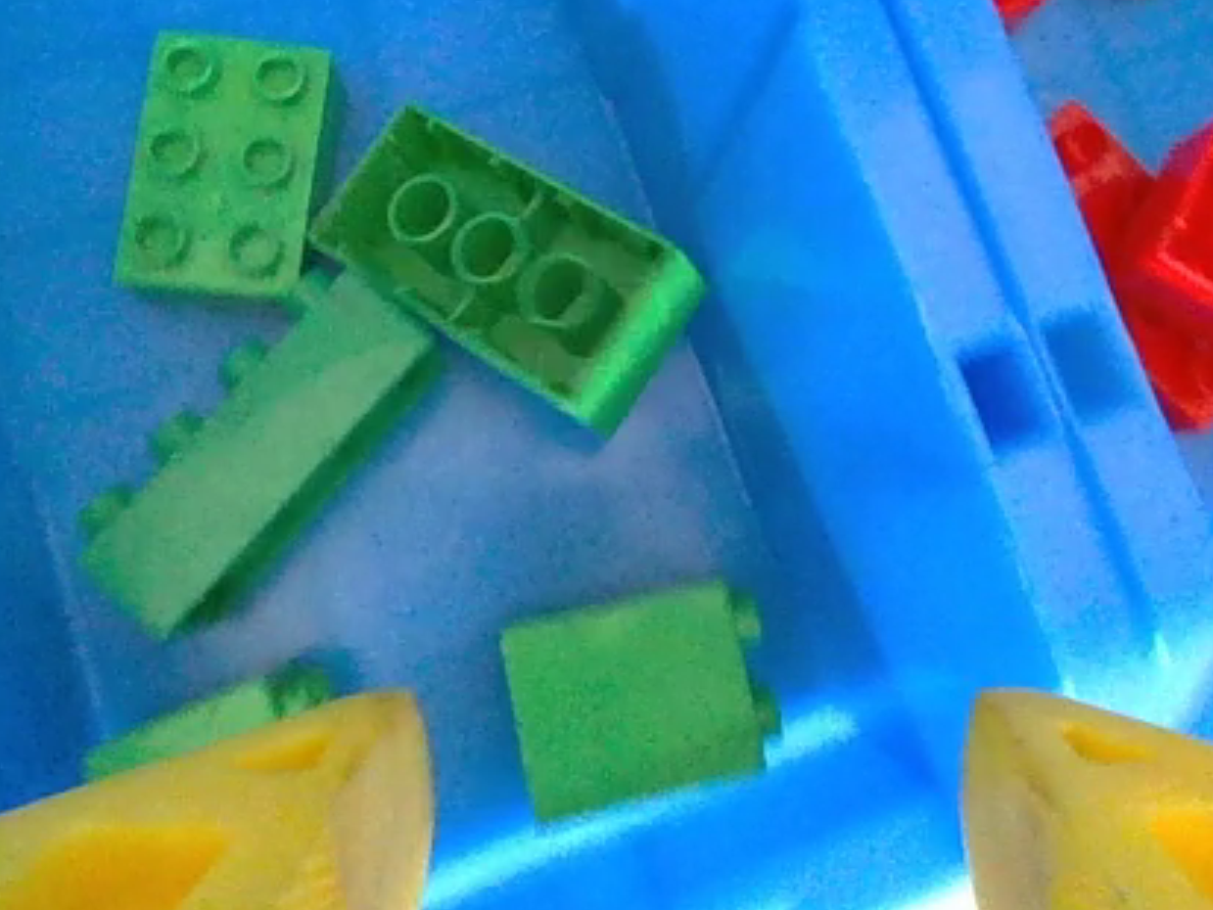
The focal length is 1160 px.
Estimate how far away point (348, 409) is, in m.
0.19
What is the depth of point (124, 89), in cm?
22.5
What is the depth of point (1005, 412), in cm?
12.7
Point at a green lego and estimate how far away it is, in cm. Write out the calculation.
Location: (547, 286)
Edges: (359, 166), (661, 354)
Size in the image = sqrt((661 - 359)^2 + (354 - 166)^2) = 356 px
Actual size ≈ 6.1 cm
Depth = focal length * actual size / size in the image = 1160 * 6.1 / 356 = 19.9 cm
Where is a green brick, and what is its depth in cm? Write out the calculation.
Location: (236, 145)
Edges: (208, 293), (253, 42)
Size in the image = sqrt((253 - 208)^2 + (293 - 42)^2) = 255 px
Actual size ≈ 4.8 cm
Depth = focal length * actual size / size in the image = 1160 * 4.8 / 255 = 21.8 cm
